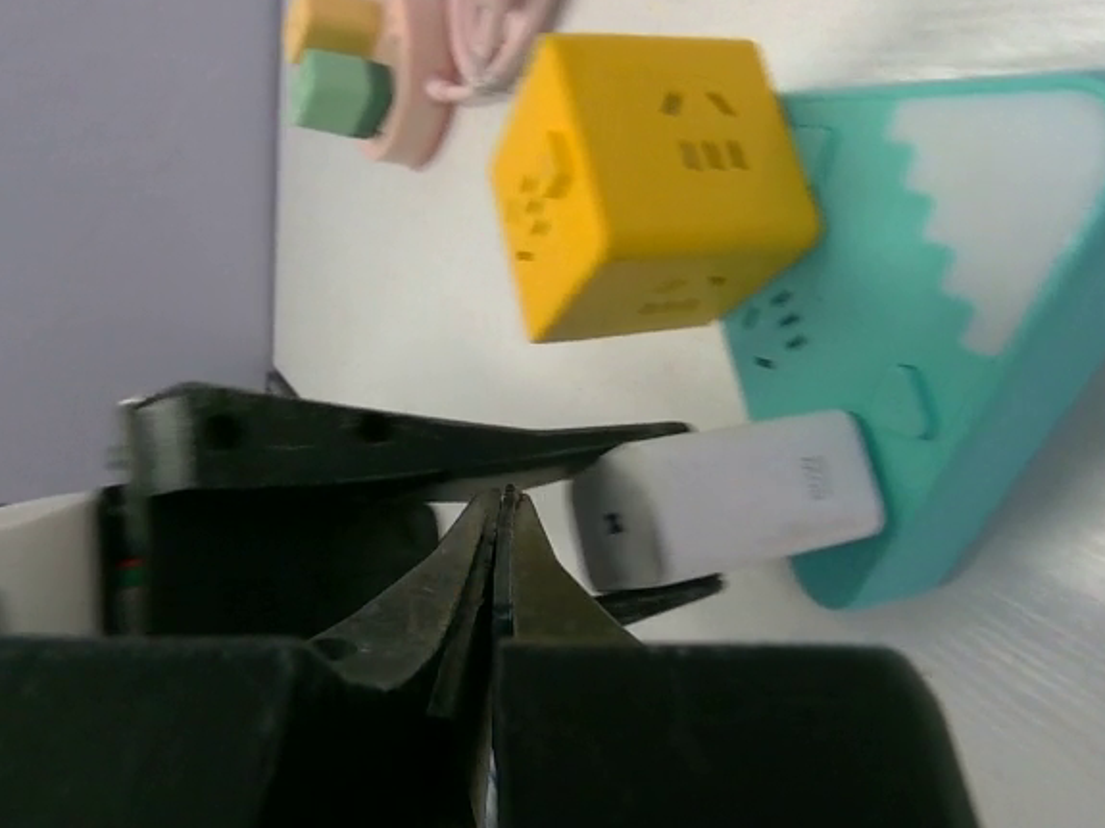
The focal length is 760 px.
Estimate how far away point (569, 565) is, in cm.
35.0
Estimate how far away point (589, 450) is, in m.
0.179
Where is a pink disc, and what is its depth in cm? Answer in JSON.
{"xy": [416, 125], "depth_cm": 41.8}
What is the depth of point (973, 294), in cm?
14.8
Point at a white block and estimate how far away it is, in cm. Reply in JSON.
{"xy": [727, 494], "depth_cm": 16.5}
